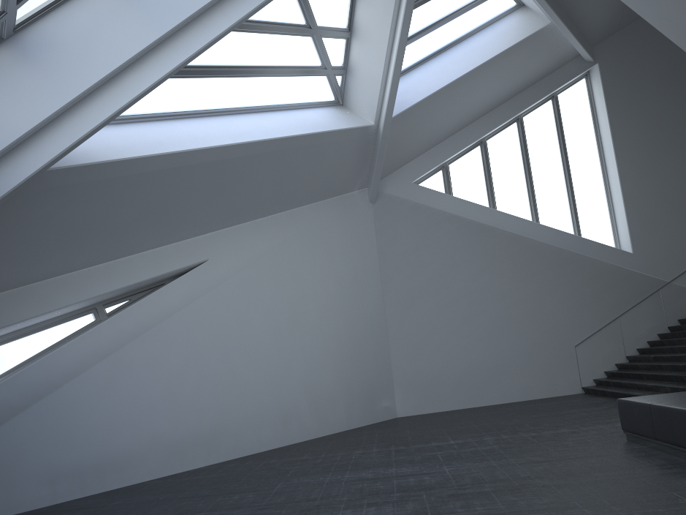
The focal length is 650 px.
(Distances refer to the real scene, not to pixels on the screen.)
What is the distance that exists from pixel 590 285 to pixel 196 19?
1343 centimetres

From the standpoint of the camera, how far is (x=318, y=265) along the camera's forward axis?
14754mm

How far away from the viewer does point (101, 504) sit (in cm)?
843

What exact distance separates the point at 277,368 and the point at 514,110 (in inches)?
418

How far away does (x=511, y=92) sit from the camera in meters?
18.5

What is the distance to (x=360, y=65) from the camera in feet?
48.1

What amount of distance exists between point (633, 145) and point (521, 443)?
42.3 feet

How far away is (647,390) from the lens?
14.1 m

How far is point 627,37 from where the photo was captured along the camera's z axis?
2000 cm

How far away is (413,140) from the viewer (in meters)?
17.0

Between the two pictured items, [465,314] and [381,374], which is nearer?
[381,374]

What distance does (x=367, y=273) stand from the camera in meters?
16.4

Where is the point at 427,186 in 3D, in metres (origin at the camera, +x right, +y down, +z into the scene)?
(2.40, -1.99, 18.31)

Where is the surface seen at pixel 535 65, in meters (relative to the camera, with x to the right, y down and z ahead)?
(5.42, -5.41, 18.29)

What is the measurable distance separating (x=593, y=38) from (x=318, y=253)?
36.8ft

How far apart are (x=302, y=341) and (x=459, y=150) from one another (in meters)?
7.61

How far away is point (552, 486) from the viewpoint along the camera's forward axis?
6.54 metres

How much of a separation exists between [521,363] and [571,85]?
883 centimetres

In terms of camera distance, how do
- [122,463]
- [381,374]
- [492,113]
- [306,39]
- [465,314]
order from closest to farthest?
[122,463]
[306,39]
[381,374]
[465,314]
[492,113]

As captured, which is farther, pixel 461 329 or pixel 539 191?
pixel 539 191

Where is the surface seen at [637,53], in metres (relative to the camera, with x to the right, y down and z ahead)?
(9.07, -6.29, 19.96)

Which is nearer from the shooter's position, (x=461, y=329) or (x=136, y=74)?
(x=136, y=74)

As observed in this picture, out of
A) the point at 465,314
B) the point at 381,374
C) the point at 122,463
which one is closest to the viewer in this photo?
the point at 122,463
